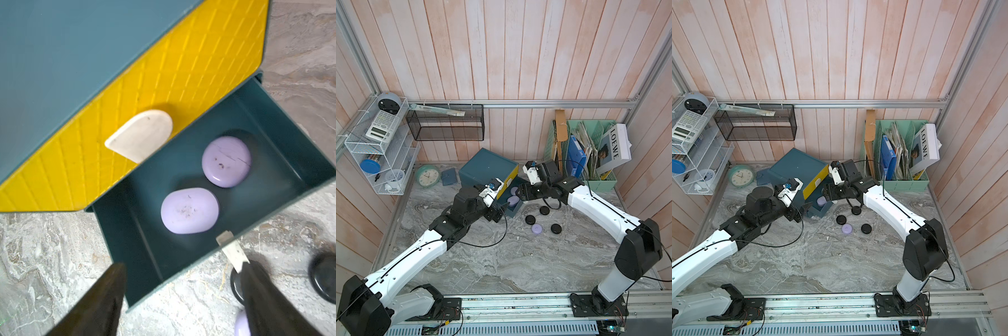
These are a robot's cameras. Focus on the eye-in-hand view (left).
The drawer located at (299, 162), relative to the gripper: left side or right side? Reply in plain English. The side of the gripper that the drawer located at (299, 162) is on is the right.
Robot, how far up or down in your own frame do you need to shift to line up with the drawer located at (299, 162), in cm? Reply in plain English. Viewed through the wrist-mounted camera, the drawer located at (299, 162) is displaced vertically from the gripper's boresight by 1.5 centimetres up.
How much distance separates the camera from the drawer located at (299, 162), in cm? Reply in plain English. By my estimate, the drawer located at (299, 162) is 16.9 centimetres from the camera.
